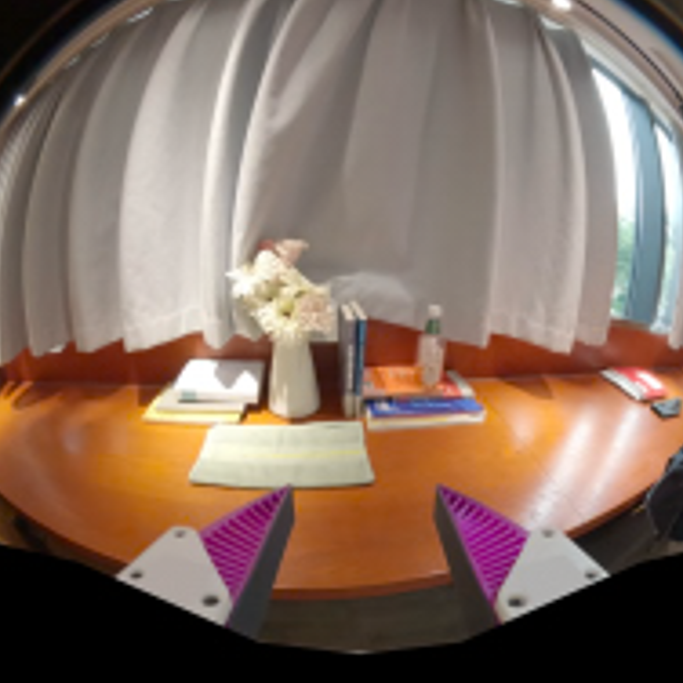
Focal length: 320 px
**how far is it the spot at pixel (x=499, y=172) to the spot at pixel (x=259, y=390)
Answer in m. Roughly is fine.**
I'd say 0.79 metres.

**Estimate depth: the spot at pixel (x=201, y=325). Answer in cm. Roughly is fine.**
It's roughly 81 centimetres from the lens.

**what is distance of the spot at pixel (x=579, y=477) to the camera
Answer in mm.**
I'd say 485 millimetres.

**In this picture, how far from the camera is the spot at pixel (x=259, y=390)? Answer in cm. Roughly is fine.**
Roughly 77 centimetres.

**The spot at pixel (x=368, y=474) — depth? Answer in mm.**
The depth is 553 millimetres.

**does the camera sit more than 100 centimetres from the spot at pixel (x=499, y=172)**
nope

